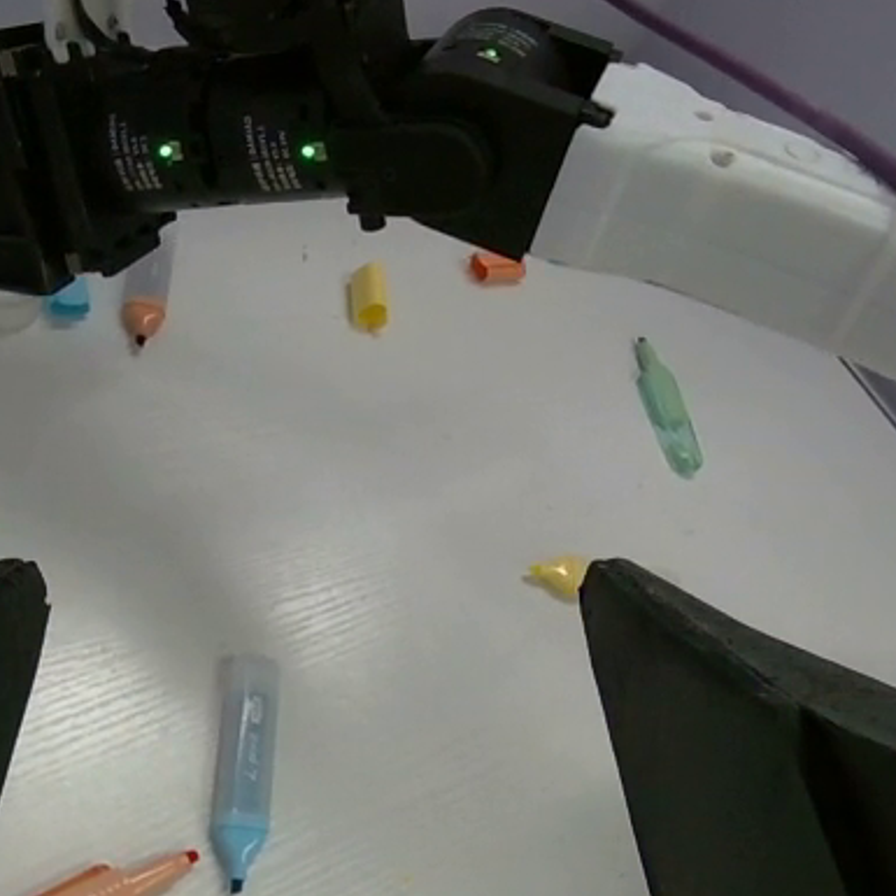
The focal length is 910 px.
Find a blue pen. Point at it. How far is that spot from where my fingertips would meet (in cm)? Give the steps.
Where the fingertips would meet: pixel (310, 575), depth ≈ 14.9 cm
Blue pen: pixel (250, 708), depth ≈ 41.3 cm
Ahead = object depth - fingertip depth = 41.3 - 14.9 = 26.4 cm
Right of the fingertips ≈ -3.8 cm
Down from the fingertips ≈ 8.9 cm
Straight-line distance = √(ahead² + right² + down²) = √(26.4² + (-3.8)² + 8.9²) = 28.1 cm
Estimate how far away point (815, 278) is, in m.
0.282
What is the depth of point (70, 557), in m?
0.428
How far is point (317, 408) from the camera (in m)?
0.532
